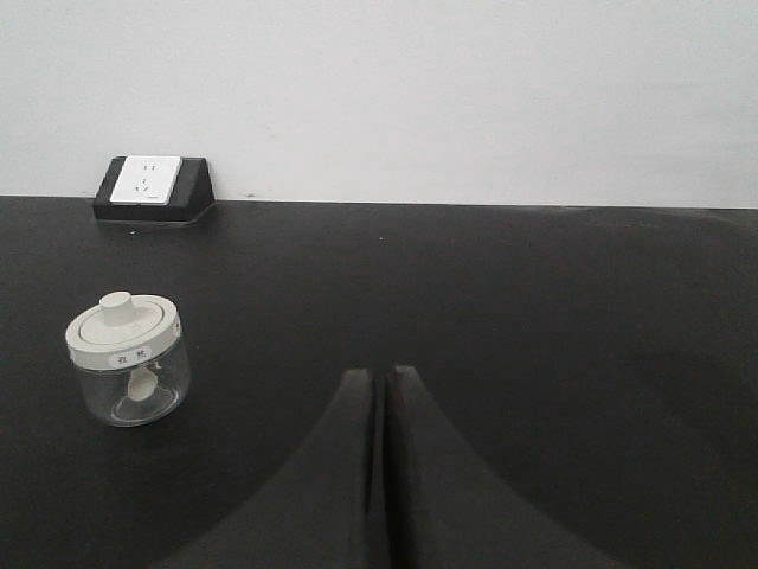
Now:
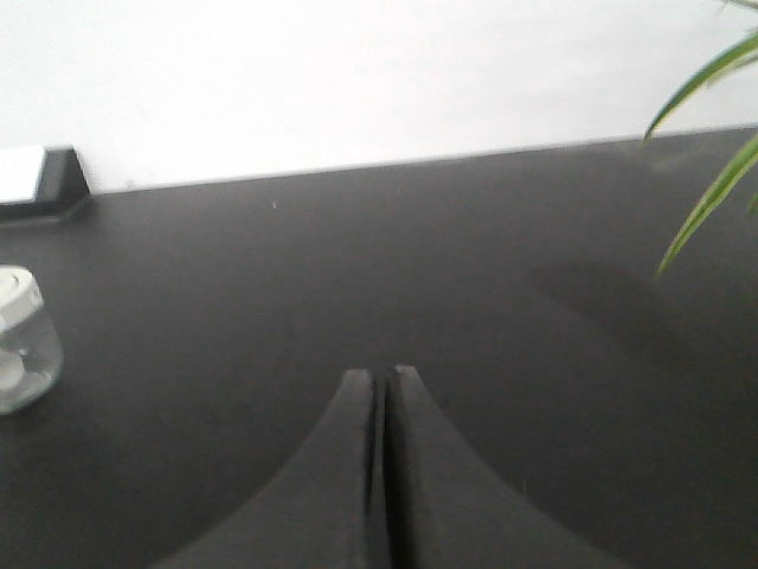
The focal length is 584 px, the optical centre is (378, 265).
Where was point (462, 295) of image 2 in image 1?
[558, 373]
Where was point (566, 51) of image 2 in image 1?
[697, 117]
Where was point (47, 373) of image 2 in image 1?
[176, 392]
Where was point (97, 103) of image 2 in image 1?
[232, 121]
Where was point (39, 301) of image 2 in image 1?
[179, 333]
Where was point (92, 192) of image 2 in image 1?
[217, 199]
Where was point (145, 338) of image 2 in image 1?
[257, 366]
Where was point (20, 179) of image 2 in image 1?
[157, 184]
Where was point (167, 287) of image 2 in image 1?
[279, 314]
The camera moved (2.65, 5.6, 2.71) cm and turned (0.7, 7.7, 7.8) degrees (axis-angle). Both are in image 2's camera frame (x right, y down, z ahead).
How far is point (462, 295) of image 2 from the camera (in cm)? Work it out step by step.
Same point in image 1: (558, 373)
Lens distortion: small
Without the rotation = (558, 373) rotated by (-0.7, -7.7, -7.8) degrees = (488, 357)
Shift in y = 357 - 295 = 62 px
Pixels from centre = 357 - 265 = 92 px
Depth = (focal length · move down - pixels from centre · move ahead) / shift = (584 · 5.6 - 92 · 2.71) / 62 = (3270.4 - 249.32) / 62 = 3021.08 / 62 = 48.7 cm
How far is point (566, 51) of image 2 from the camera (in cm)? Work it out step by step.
Same point in image 1: (697, 117)
Lens distortion: small
Without the rotation = (697, 117) rotated by (-0.7, -7.7, -7.8) degrees = (580, 99)
Shift in y = 99 - 51 = 48 px
Pixels from centre = 99 - 265 = -166 px
Depth = (focal length · move down - pixels from centre · move ahead) / shift = (584 · 5.6 - (-166) · 2.71) / 48 = (3270.4 - (-449.86)) / 48 = 3720.26 / 48 = 77.5 cm
